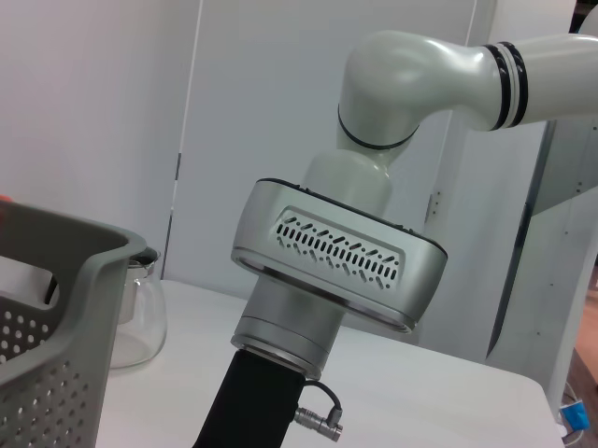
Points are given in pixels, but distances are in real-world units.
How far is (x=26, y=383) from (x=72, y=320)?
3.2 centimetres

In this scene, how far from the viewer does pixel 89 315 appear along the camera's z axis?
0.888 ft

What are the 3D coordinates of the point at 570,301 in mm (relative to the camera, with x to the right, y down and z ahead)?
(734, 195, 1521)

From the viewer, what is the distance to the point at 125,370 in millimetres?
570

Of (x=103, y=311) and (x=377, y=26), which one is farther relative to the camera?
(x=377, y=26)

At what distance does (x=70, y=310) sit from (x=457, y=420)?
458 mm

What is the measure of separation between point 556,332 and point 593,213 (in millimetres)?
331

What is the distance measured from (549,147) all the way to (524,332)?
1.628ft

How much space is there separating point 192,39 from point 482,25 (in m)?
0.417

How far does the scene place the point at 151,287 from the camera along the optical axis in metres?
0.603

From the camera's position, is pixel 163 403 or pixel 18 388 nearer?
pixel 18 388

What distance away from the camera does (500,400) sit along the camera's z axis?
0.666 m

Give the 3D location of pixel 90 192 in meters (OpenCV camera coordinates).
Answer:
(-0.247, -0.042, 0.699)

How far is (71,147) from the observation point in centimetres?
64.8

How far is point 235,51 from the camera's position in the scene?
833 millimetres

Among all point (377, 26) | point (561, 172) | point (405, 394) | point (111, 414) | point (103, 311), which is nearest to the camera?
point (103, 311)

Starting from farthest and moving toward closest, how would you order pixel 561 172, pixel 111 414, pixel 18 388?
1. pixel 561 172
2. pixel 111 414
3. pixel 18 388

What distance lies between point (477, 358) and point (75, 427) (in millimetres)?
780

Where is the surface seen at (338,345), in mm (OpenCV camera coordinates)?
(60, 154, 740)

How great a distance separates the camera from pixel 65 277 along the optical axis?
358 millimetres

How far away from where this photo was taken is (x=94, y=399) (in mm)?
310

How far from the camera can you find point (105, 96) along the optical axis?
0.694 metres

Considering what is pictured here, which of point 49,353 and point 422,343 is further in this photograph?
point 422,343
